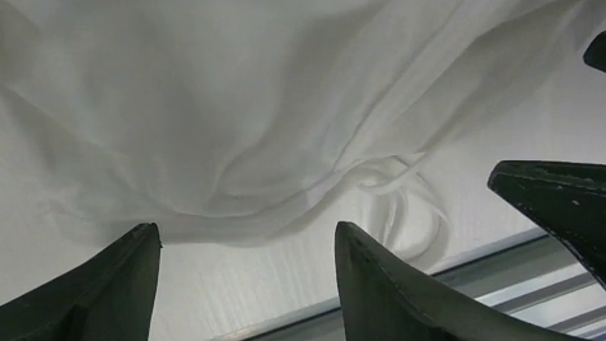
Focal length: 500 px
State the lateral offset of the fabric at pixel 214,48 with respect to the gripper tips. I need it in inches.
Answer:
0.4 left
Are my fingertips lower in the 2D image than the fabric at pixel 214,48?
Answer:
yes
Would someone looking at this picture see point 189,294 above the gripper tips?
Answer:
no
